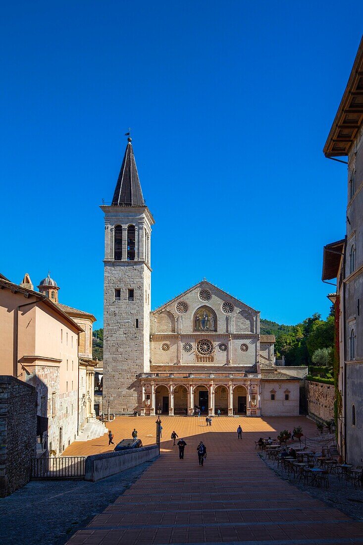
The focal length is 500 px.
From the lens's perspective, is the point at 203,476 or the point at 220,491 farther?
the point at 203,476

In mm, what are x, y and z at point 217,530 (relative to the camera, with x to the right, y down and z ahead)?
(682, 4870, 9406)

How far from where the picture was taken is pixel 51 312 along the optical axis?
25.2 meters

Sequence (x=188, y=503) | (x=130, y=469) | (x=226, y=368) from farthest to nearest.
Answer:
1. (x=226, y=368)
2. (x=130, y=469)
3. (x=188, y=503)

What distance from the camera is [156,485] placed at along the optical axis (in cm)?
1619

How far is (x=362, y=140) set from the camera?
17266mm

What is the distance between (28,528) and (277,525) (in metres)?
5.17

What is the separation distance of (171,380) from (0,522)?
4430cm

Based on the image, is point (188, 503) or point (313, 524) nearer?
point (313, 524)

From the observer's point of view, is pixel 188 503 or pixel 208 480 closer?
pixel 188 503

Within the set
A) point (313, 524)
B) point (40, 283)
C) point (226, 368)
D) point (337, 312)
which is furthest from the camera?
point (226, 368)

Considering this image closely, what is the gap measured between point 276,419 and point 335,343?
28529mm

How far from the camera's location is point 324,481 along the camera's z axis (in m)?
16.6

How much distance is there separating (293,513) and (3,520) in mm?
6463

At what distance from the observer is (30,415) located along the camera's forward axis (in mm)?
17891

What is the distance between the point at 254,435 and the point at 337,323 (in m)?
18.1

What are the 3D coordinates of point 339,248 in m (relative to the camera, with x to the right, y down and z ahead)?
(7.28, -1.11, 22.98)

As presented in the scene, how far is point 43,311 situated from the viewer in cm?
2342

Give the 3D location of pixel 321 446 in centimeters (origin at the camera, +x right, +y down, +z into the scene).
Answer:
(786, 980, 2808)

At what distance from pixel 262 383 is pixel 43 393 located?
3660cm

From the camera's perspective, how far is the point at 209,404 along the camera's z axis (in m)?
54.8

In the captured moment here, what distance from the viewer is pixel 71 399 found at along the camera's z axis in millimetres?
31609

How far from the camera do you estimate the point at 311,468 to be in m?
16.0
